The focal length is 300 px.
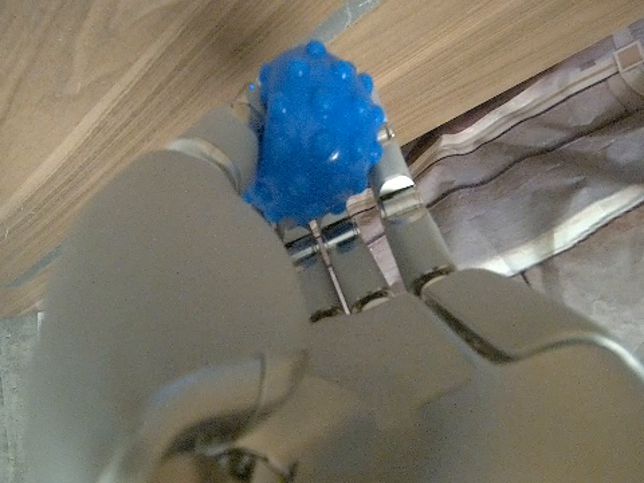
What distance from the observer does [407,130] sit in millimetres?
421

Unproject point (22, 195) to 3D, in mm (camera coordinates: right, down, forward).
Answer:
(-283, -40, 264)

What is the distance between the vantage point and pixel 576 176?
37.9 cm

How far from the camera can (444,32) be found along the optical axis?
27.0 cm

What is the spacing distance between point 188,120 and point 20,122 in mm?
112

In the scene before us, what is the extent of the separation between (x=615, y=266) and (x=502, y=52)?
252 mm

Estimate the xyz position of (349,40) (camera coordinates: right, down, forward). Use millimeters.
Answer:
(20, -143, 239)

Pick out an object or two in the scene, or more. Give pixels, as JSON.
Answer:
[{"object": "blue bumpy stress ball", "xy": [314, 128]}]

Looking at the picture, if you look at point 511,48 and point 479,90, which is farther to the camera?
point 479,90

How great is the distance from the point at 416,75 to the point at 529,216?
0.751 ft

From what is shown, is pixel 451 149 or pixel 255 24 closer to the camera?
pixel 255 24

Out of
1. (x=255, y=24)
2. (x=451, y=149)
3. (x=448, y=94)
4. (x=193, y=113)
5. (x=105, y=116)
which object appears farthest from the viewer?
(x=451, y=149)

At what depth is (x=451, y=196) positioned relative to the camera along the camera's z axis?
1.402ft

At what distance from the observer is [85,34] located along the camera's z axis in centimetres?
16.3

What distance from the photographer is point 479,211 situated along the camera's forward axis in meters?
0.417

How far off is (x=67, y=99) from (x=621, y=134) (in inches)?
21.26

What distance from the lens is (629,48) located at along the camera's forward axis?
0.385 metres

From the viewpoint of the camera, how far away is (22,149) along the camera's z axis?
0.217 meters
